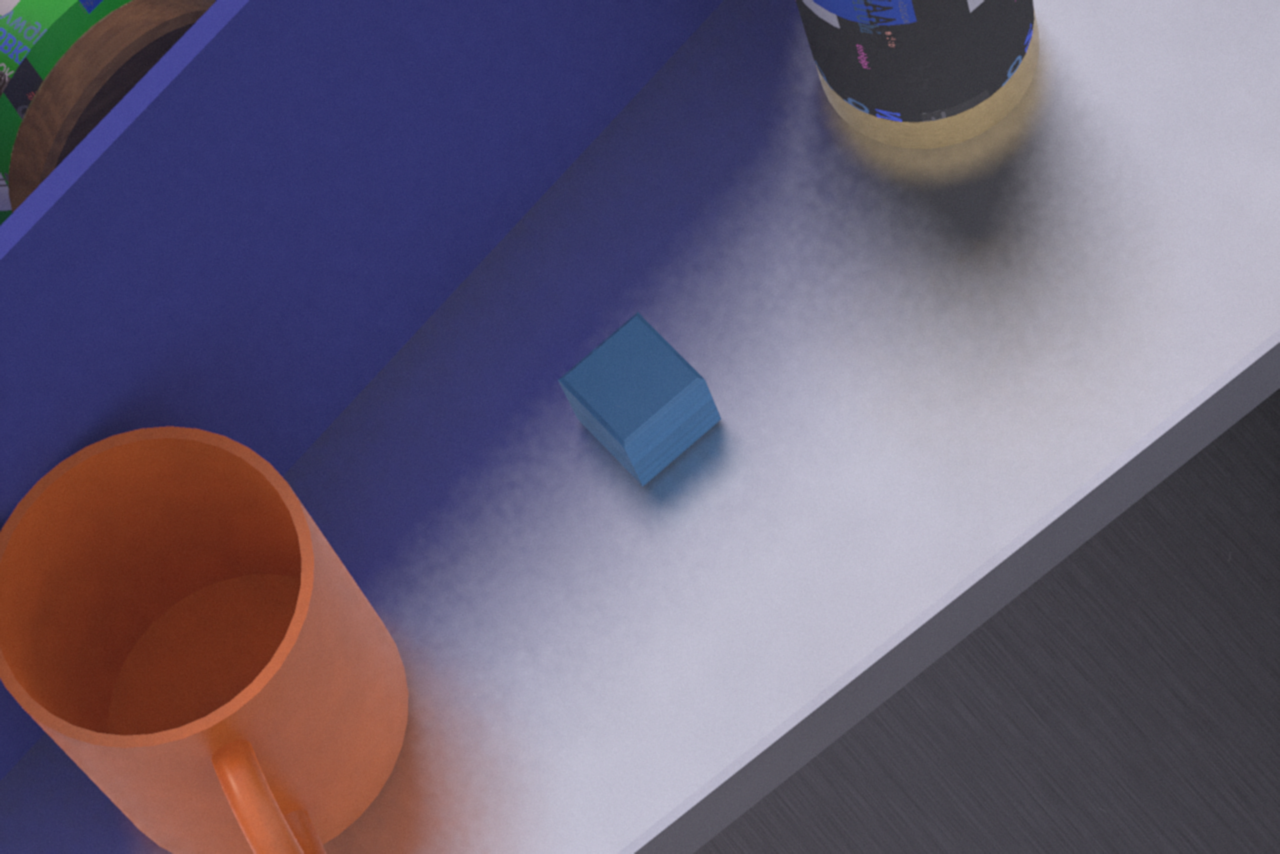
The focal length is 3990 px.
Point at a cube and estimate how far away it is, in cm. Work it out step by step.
Pixel: (640, 399)
Opposite edges: (596, 347), (684, 450)
Size in pixels = sqrt((684 - 596)^2 + (450 - 347)^2) = 135 px
Real size ≈ 3.5 cm
Distance = focal length * real size / size in pixels = 3990 * 3.5 / 135 = 103.4 cm
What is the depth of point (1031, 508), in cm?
100.4
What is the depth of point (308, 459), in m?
1.05
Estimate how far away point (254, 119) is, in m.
0.94
